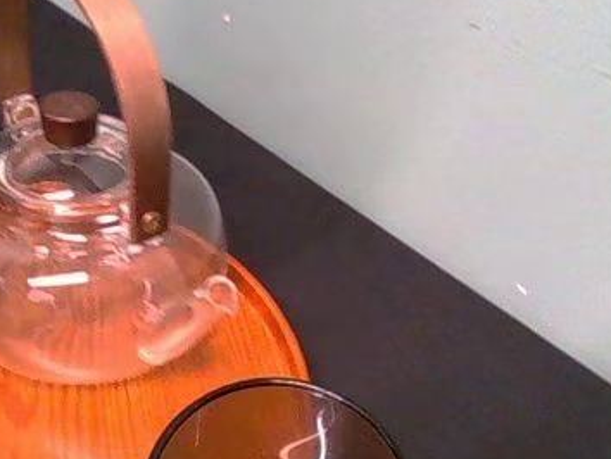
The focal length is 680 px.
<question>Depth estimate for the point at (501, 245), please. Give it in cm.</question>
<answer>41 centimetres or so.</answer>
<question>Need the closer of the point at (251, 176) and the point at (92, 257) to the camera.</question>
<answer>The point at (92, 257) is the nearer one.</answer>
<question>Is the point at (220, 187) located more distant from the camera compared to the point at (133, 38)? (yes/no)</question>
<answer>yes</answer>
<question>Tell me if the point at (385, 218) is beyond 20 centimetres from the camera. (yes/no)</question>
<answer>yes</answer>
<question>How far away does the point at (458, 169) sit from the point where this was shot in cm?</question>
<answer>42 centimetres.</answer>
